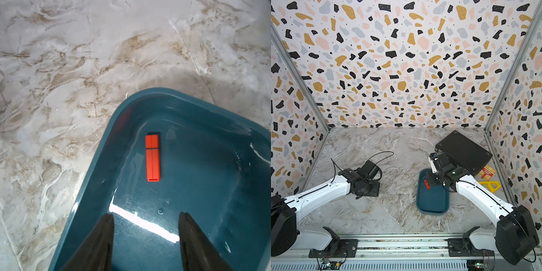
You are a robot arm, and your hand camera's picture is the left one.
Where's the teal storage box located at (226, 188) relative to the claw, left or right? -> right
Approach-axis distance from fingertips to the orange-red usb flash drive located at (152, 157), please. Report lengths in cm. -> 9.7
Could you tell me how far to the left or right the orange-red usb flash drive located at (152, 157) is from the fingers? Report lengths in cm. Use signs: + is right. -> +0.6
